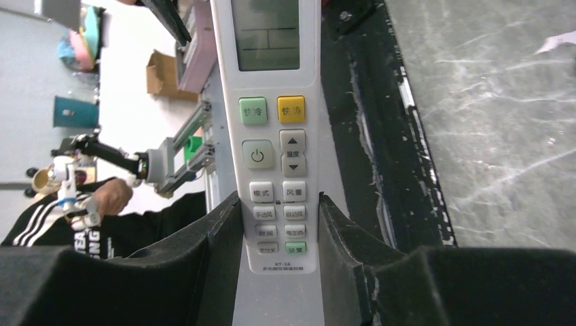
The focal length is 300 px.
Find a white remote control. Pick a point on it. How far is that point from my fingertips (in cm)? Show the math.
Where the fingertips would meet: at (281, 198), depth ≈ 14.9 cm
White remote control: at (267, 30), depth ≈ 9.6 cm
Forward = object depth - fingertip depth = 9.6 - 14.9 = -5.3 cm
Right of the fingertips ≈ -0.3 cm
Down from the fingertips ≈ -6.2 cm
Straight-line distance = sqrt(forward^2 + right^2 + down^2) = sqrt((-5.3)^2 + (-0.3)^2 + (-6.2)^2) = 8.2 cm
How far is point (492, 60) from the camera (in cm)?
25.1
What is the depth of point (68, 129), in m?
2.40
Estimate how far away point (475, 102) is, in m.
0.26
